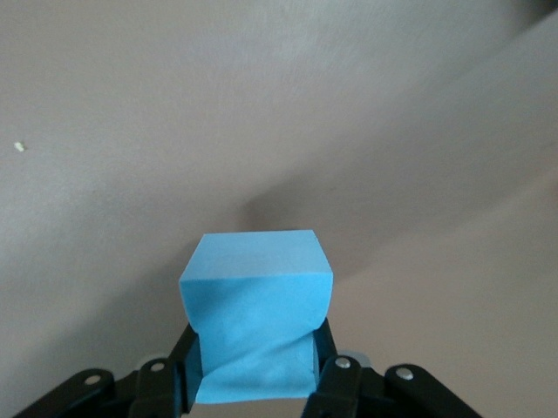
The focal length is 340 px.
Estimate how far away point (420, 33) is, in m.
0.20
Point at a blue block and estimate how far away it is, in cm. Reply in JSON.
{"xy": [256, 287], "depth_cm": 13.6}
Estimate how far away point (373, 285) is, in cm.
23.9
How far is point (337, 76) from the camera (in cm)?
20.0
